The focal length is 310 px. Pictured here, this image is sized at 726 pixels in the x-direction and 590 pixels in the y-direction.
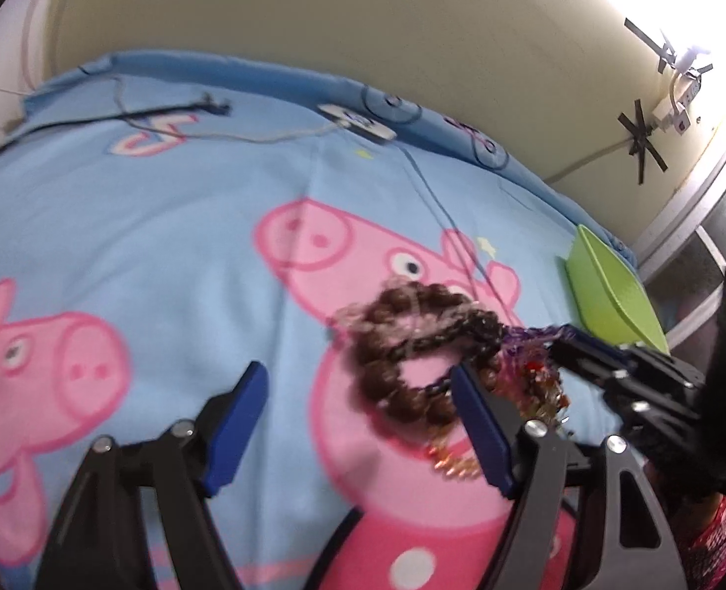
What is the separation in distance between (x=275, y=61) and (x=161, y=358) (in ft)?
1.245

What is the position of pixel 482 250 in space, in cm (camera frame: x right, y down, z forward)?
(10.9, -4.1, 26.2)

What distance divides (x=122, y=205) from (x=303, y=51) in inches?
11.89

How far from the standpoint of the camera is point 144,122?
20.6 centimetres

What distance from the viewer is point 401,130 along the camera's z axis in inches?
14.25

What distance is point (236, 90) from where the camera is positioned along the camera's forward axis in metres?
0.293

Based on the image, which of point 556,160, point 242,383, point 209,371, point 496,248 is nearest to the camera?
point 242,383

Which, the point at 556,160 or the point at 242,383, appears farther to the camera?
the point at 556,160

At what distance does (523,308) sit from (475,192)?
0.175 meters

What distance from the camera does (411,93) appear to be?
0.345 meters

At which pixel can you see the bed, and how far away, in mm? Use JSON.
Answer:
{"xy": [156, 219], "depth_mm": 151}

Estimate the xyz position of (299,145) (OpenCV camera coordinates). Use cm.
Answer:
(-5.9, -14.0, 25.7)

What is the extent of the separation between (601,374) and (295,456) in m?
0.163

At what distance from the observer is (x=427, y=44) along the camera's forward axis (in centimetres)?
28.8

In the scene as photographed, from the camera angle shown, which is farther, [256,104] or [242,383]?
[256,104]

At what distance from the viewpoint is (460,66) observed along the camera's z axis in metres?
0.309

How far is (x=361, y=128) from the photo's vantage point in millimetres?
317

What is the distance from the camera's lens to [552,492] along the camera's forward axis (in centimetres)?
4.6
